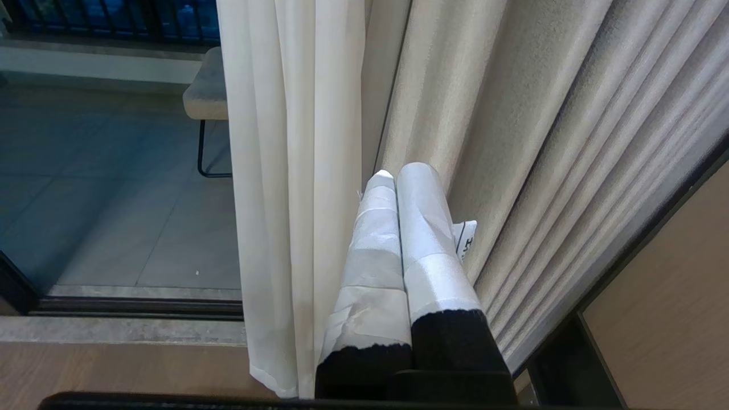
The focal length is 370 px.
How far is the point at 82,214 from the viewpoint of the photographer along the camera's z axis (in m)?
1.44

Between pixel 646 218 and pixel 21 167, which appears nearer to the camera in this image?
pixel 646 218

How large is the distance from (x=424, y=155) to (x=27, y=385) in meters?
1.22

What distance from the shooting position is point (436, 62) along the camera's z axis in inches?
14.52

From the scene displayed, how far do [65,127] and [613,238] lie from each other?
7.490 feet

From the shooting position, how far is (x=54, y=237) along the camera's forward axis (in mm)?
1356

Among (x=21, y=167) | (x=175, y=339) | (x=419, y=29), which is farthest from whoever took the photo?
(x=21, y=167)

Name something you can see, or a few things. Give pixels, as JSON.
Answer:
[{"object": "small white tag", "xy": [466, 242]}, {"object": "heavier beige panel", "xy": [547, 142]}, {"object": "curtains", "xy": [296, 171]}, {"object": "wooden panel", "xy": [667, 307]}]

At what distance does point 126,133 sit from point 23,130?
459 mm

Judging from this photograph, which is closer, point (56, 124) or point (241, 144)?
point (241, 144)

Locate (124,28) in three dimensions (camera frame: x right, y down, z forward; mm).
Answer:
(-1390, -1018, 2060)

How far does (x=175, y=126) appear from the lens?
1871mm

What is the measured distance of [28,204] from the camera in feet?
4.75

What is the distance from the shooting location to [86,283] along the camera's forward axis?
1235 millimetres

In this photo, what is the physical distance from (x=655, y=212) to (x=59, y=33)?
2837 millimetres

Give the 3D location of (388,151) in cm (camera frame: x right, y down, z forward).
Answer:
(2.8, -7.0, 46.9)

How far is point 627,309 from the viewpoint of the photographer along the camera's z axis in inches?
23.48

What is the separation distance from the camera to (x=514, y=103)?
378 millimetres
